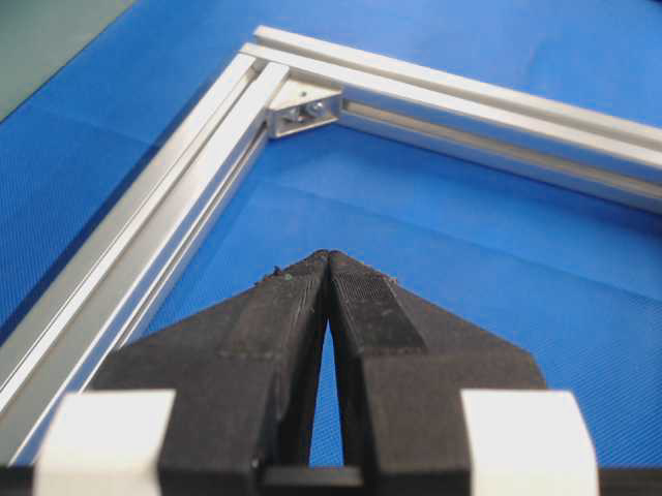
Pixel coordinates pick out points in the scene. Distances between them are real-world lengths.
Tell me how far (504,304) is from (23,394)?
0.19 meters

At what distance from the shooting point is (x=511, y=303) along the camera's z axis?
283 mm

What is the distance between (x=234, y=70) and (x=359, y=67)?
0.07 m

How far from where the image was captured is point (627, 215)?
12.71 inches

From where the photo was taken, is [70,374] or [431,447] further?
[70,374]

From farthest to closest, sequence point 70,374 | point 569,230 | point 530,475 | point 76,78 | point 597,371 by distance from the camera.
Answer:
point 76,78 > point 569,230 > point 597,371 > point 70,374 > point 530,475

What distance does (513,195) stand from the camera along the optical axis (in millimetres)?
326

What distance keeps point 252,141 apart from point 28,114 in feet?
0.40

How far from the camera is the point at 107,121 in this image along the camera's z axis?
0.34m

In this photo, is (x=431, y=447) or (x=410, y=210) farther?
(x=410, y=210)

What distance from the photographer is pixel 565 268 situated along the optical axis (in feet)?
0.98

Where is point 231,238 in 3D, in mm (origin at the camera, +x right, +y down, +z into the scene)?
(-39, -2, 295)

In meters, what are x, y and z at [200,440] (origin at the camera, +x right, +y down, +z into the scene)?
(-0.012, 0.019, 0.065)

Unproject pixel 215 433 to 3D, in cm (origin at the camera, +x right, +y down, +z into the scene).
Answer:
(-1.0, 1.9, 6.6)

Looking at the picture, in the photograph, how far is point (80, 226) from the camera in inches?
11.56

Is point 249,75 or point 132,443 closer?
point 132,443

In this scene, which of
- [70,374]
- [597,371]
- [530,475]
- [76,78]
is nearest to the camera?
[530,475]

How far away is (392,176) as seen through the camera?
1.080 feet

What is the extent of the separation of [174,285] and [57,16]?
22.6cm

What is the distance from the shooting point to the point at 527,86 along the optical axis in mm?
387

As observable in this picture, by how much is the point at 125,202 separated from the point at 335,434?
12.2 cm

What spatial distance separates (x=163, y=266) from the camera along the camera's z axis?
25.9cm

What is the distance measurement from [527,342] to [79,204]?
0.21 meters
